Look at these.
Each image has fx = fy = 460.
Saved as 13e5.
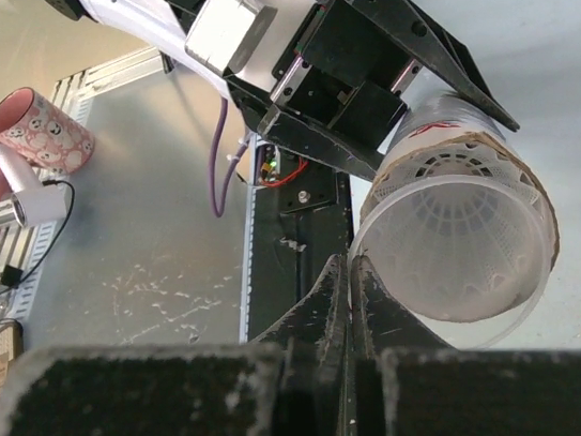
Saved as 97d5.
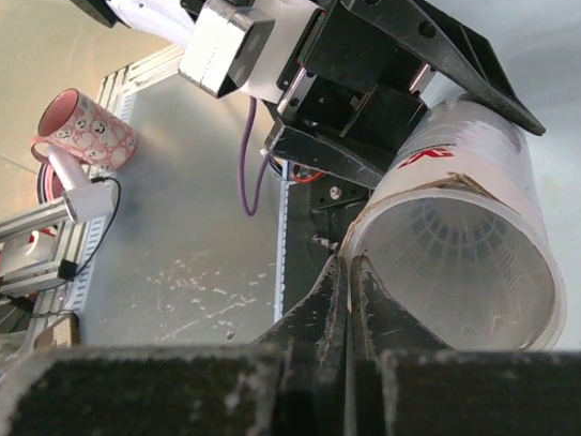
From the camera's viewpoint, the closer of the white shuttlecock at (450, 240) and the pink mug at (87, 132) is the white shuttlecock.
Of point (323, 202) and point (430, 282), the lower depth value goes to point (430, 282).
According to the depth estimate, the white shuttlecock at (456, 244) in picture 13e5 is 16.9 centimeters from the camera.
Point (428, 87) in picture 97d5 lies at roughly 29.0 centimeters from the camera.
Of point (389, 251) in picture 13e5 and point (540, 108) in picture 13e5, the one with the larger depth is point (540, 108) in picture 13e5.
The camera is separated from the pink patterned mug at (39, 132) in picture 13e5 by 71.6 centimeters.
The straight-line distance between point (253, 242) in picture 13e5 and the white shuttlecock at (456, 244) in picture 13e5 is 39.6 centimeters.
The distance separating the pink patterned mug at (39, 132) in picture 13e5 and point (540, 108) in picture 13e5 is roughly 68.0 centimeters.
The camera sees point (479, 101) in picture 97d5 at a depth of 22.8 centimeters.
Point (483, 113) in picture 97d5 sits 21.4 centimeters from the camera.
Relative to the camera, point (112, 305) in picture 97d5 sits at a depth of 67.5 centimeters.
